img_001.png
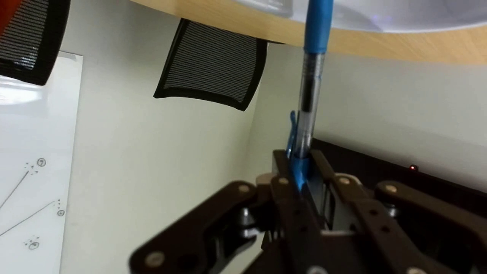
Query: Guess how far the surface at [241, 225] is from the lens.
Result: 4.8 inches
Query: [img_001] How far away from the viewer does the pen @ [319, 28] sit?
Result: 5.3 inches
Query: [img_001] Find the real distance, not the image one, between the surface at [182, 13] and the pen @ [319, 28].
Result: 21.4 inches
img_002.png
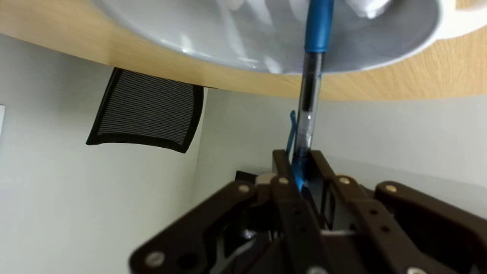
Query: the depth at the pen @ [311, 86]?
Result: 5.8 inches
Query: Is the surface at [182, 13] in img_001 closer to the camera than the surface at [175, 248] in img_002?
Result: No
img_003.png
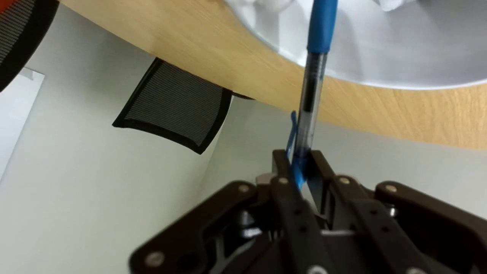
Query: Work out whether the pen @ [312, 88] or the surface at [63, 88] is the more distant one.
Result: The surface at [63, 88]
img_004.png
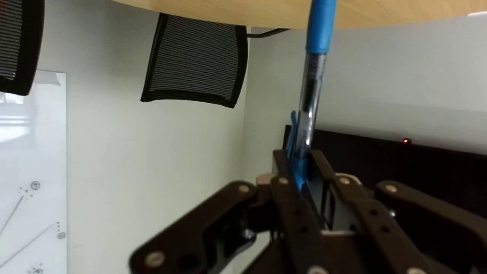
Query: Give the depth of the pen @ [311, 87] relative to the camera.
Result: 5.7 inches
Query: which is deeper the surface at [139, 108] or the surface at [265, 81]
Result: The surface at [265, 81]
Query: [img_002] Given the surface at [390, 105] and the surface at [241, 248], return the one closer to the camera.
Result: The surface at [241, 248]
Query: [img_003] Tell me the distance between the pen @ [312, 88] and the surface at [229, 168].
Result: 72.5 inches
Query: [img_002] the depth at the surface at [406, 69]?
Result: 14.9 inches
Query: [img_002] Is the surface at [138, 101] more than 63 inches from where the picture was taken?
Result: No
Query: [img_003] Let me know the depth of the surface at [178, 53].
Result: 23.9 inches
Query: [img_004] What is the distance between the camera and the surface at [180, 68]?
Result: 41.8 inches
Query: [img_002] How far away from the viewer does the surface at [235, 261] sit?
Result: 4.4 inches
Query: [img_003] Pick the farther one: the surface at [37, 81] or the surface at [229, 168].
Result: The surface at [229, 168]
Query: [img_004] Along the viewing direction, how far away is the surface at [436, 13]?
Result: 20.3 inches
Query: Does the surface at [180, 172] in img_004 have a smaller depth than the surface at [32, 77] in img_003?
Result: No
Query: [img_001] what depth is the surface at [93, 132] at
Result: 56.1 inches
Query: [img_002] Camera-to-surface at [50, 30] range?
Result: 17.5 inches
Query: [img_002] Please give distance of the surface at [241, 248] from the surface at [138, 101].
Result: 41.3 inches
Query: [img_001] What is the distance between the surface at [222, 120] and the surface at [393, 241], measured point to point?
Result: 74.0 inches
